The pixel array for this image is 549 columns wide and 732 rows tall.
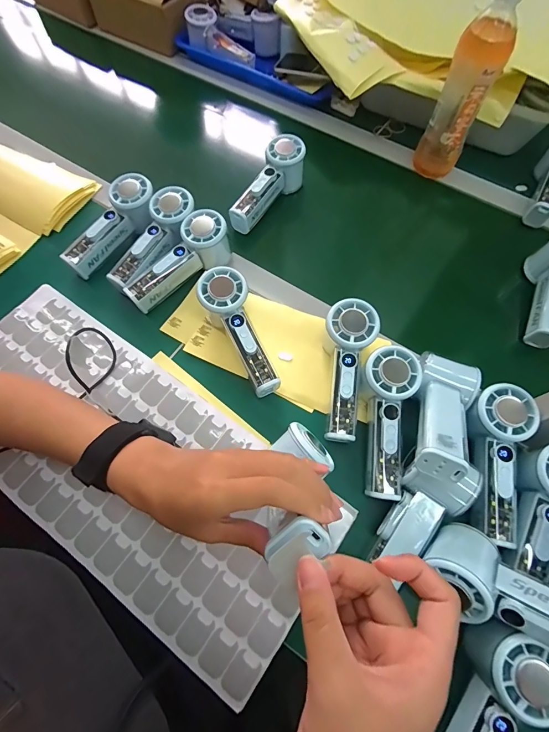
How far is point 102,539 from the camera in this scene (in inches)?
13.51

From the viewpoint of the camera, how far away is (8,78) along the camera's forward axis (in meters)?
1.111

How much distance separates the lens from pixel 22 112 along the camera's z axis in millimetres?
1228

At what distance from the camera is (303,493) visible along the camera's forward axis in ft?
0.709

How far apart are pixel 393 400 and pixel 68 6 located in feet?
3.325

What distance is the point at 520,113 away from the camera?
19.77 inches

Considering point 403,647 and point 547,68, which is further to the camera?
point 547,68

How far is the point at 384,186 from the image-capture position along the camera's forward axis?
0.929m

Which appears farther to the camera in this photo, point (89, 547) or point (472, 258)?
point (472, 258)

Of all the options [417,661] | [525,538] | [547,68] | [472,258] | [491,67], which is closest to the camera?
[417,661]

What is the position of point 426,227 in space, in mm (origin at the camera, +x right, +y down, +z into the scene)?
(432, -392, 982)

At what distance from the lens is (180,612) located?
0.320 m

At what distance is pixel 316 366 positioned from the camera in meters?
0.424

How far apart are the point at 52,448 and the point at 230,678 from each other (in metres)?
0.254

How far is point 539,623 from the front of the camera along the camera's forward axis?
26.2 centimetres

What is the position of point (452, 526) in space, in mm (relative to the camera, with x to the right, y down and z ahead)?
(170, 153, 329)

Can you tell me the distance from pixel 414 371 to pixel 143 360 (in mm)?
305

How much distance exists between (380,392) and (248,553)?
0.207m

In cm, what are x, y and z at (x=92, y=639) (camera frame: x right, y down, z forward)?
(-13.0, 19.5, 24.7)

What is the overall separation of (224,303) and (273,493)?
242 millimetres

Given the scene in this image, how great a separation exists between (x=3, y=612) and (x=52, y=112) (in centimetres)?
161.0

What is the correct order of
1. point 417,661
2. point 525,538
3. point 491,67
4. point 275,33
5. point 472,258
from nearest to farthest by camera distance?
point 417,661 < point 525,538 < point 491,67 < point 275,33 < point 472,258

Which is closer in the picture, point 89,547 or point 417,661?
point 417,661
